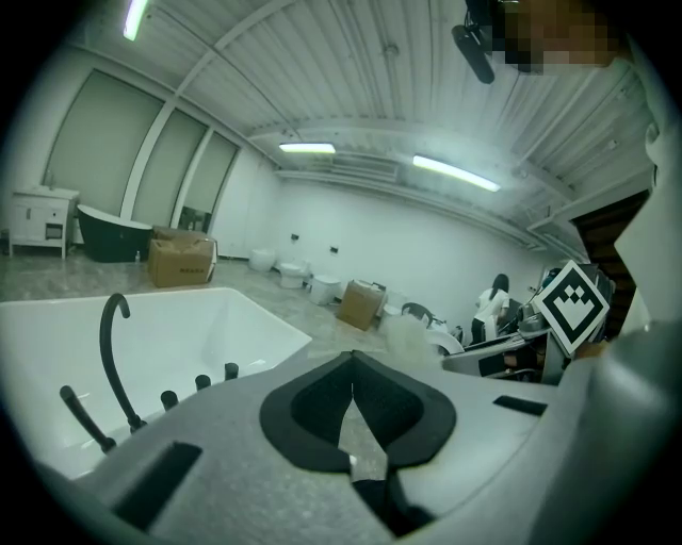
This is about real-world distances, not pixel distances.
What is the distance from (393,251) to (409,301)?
43.10 inches

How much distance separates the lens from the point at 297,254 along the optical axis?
4.056 meters

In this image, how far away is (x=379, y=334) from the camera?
266.5cm

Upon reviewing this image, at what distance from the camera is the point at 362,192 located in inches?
139.22

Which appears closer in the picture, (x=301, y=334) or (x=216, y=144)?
(x=301, y=334)

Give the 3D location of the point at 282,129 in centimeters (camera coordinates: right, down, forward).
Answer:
(-114.0, -256.1, 220.5)

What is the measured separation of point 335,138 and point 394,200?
176.2cm

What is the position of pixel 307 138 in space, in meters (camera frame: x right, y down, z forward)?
(-0.762, -2.589, 2.550)

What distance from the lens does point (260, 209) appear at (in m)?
3.969

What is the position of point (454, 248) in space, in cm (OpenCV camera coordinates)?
(221.8, -49.4, 295.8)

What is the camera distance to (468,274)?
2.867 meters

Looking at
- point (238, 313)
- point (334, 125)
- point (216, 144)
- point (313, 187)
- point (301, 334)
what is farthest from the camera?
point (313, 187)

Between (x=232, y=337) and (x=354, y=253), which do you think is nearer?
(x=232, y=337)

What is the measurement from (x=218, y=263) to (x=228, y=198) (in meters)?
1.557

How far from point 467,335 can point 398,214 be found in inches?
118.92

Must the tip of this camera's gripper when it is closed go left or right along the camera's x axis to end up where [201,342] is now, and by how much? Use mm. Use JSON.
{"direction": "left", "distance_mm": 983}

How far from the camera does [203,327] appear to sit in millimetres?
831

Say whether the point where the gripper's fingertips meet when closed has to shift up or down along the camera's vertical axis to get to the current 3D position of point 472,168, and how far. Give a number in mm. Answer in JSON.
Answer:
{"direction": "up", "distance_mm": 1640}

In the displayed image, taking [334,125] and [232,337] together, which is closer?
[232,337]

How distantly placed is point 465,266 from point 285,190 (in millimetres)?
5020

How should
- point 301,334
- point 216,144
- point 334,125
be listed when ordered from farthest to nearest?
1. point 216,144
2. point 334,125
3. point 301,334

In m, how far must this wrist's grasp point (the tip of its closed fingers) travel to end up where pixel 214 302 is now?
1.225

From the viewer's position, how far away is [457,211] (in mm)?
2618

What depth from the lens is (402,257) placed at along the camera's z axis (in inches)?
129.54

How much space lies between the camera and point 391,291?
122.89 inches

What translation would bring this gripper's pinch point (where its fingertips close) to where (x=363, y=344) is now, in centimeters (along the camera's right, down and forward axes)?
(23.3, 97.0, 205.9)

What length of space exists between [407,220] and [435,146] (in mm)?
1617
